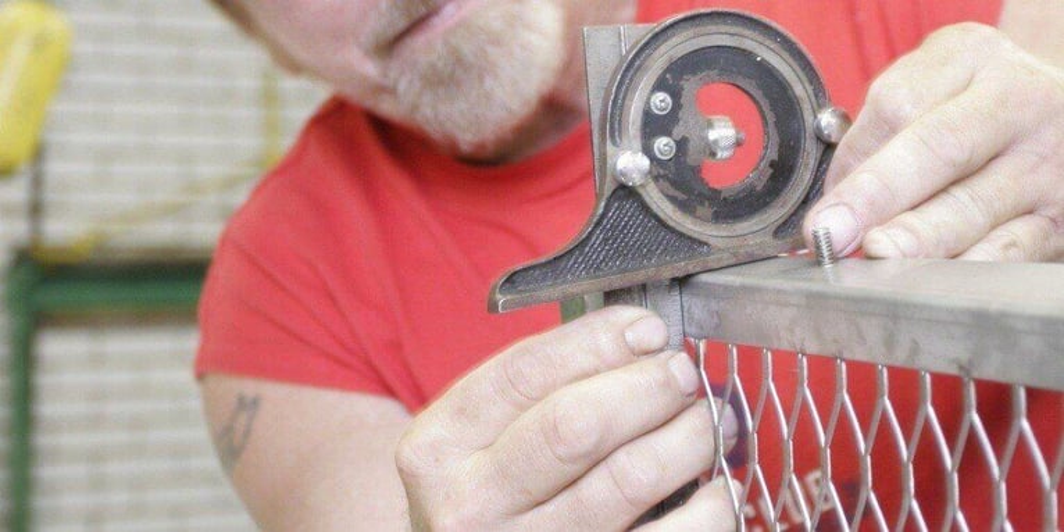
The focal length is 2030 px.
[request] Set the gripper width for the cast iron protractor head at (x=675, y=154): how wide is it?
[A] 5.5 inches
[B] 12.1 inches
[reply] A
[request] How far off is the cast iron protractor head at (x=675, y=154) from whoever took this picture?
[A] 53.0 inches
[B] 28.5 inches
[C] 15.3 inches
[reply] B
